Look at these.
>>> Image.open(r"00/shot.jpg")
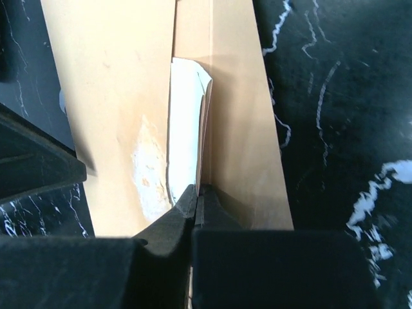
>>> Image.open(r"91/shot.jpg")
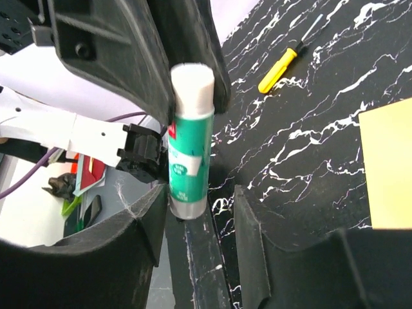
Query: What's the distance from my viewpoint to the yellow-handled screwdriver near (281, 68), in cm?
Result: about 45.6 cm
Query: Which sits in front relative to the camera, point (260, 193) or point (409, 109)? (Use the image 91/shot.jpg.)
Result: point (409, 109)
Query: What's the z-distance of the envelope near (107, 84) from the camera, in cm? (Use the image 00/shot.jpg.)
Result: about 16.1 cm
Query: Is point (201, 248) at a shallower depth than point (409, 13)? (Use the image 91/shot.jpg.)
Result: no
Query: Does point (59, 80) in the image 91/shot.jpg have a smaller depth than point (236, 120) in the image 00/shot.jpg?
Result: no
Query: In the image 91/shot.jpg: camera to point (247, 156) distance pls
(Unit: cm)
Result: about 45.7 cm
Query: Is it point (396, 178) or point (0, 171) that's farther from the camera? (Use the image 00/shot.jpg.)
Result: point (0, 171)
